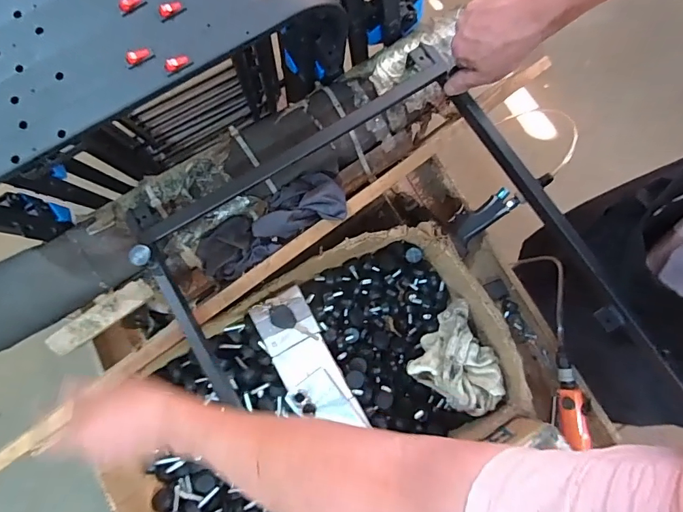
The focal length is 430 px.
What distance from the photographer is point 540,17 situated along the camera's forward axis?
1.459ft

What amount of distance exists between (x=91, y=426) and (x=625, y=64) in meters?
1.930

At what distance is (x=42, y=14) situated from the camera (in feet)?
1.481

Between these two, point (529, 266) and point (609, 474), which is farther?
point (529, 266)

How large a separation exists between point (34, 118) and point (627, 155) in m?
2.096

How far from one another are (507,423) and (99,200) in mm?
732

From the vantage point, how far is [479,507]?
26.2 cm

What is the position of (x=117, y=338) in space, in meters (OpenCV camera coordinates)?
(-0.407, 0.150, 0.773)

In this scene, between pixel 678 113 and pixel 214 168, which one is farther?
pixel 678 113

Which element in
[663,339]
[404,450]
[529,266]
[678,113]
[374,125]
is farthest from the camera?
[678,113]

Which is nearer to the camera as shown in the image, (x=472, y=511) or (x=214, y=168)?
(x=472, y=511)

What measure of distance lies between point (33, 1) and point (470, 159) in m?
0.975

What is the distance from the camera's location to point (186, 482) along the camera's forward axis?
2.182ft

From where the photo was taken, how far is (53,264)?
0.578 meters

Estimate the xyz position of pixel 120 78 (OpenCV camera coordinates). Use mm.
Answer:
(-223, -180, 430)

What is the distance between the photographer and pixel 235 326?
690 mm

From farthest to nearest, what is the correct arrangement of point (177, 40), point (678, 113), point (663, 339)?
1. point (678, 113)
2. point (663, 339)
3. point (177, 40)

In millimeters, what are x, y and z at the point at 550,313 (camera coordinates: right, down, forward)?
(499, 138, 1018)

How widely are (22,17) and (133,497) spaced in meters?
0.623

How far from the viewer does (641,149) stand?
180.8 centimetres

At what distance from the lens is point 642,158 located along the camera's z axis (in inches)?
72.04

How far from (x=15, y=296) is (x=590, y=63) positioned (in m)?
1.825

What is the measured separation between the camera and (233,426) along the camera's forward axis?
42.4 centimetres
